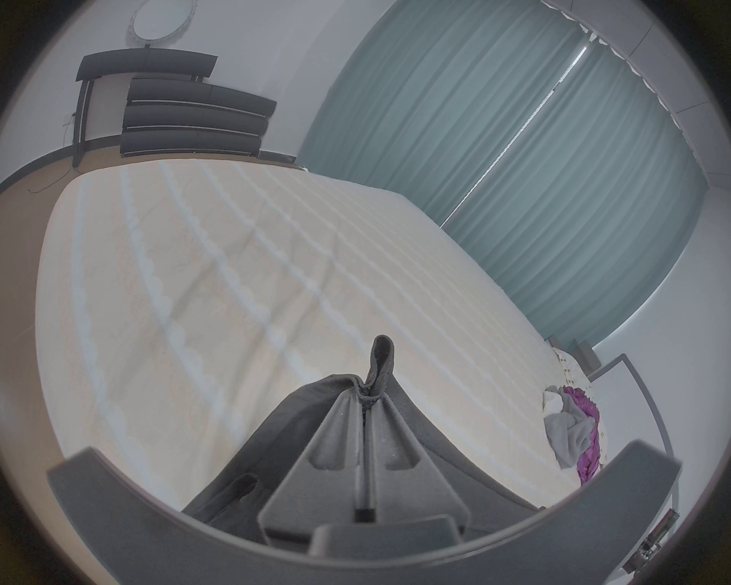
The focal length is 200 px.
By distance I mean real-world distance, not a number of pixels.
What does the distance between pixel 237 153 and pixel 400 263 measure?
6.374ft

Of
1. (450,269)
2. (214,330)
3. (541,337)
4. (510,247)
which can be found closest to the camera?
(214,330)

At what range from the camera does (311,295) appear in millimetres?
237

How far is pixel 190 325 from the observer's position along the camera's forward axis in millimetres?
135

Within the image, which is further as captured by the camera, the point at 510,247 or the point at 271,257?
the point at 510,247

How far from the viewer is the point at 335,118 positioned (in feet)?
4.900

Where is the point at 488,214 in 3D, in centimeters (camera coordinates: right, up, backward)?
(87.5, 55.6, -120.9)

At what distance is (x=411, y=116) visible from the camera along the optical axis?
1.197 metres

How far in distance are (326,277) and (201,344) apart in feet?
0.581

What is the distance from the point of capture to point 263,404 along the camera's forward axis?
134mm

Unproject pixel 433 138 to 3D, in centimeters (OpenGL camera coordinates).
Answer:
(51.2, 115.4, -119.3)

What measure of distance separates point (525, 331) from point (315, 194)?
1.031m

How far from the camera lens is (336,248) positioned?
0.342 metres

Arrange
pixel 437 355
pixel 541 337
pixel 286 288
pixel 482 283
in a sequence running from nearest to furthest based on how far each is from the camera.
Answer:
1. pixel 286 288
2. pixel 437 355
3. pixel 482 283
4. pixel 541 337

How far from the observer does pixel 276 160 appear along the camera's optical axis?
1.764 meters

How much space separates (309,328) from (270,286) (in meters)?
0.066

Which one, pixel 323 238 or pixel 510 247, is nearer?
pixel 323 238

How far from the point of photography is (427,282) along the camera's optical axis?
455 mm

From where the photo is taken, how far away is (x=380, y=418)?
2.72 inches

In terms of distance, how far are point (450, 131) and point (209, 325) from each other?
1.723m

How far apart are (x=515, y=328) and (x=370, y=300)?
0.738 m

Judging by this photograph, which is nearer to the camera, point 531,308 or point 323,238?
point 323,238

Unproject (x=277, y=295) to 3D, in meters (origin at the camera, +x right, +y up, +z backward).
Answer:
(-0.098, -0.003, -0.210)
